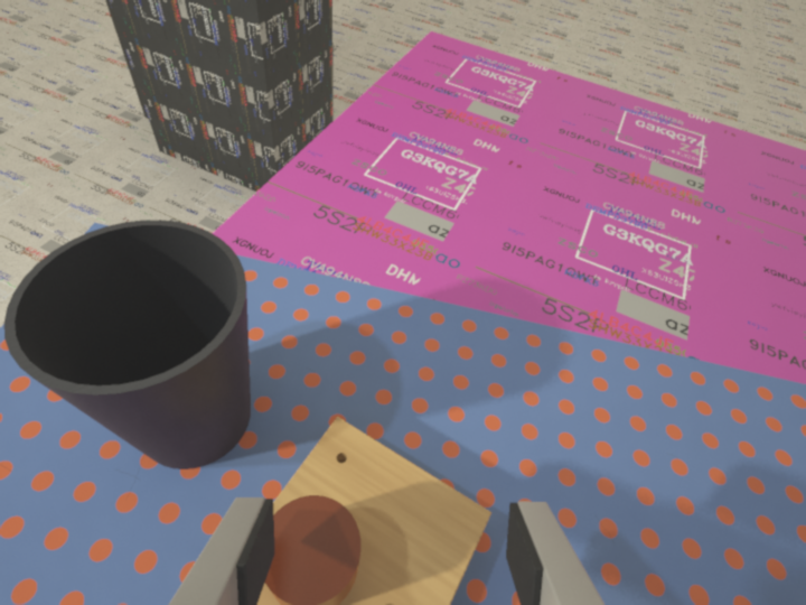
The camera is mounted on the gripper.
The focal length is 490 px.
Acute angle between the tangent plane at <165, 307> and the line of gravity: 7 degrees
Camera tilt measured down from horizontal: 52 degrees
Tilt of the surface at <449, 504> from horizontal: 0 degrees
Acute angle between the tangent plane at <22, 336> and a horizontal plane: 83 degrees
